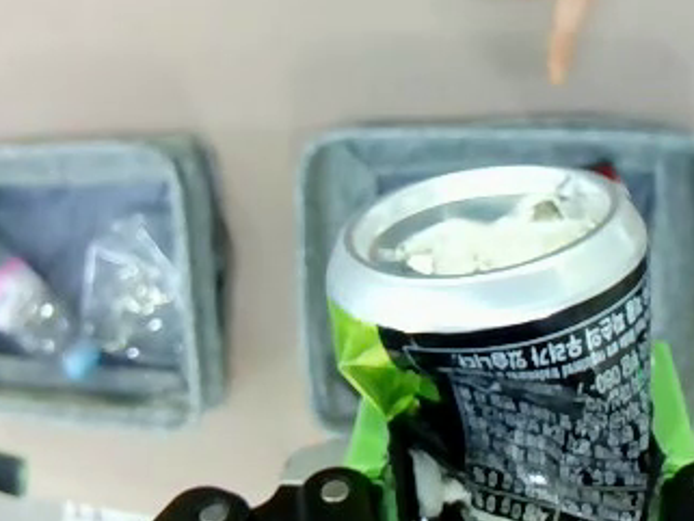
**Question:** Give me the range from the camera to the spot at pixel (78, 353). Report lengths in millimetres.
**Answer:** 639

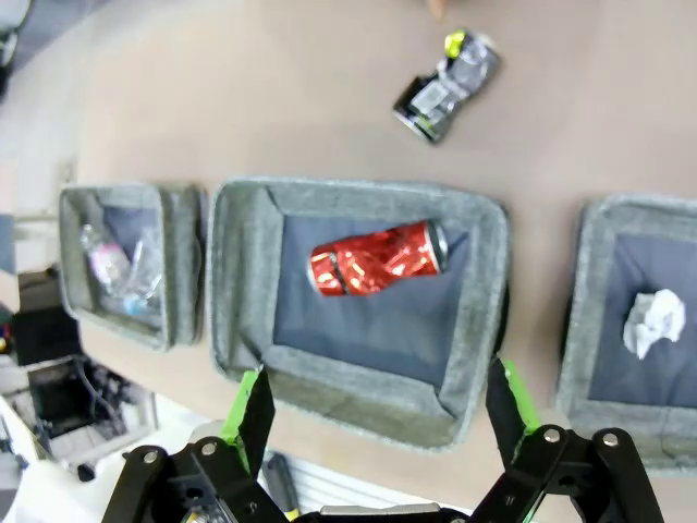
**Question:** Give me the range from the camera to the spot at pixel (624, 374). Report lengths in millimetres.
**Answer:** 296

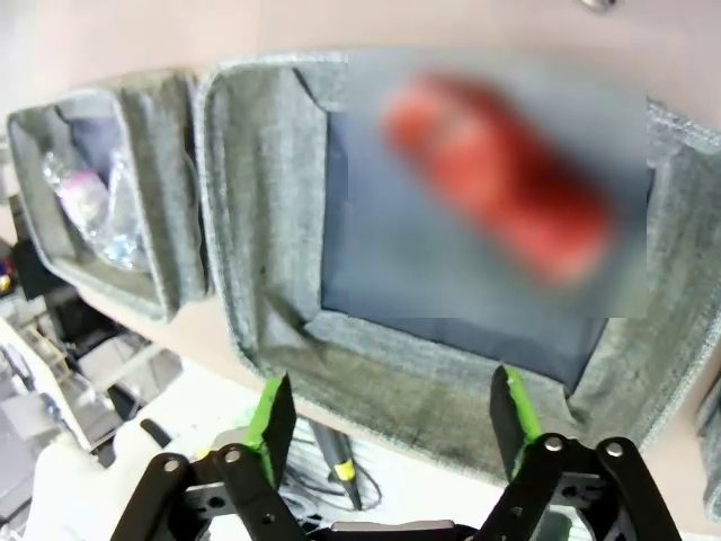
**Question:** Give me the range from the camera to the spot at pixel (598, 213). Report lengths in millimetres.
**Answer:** 170

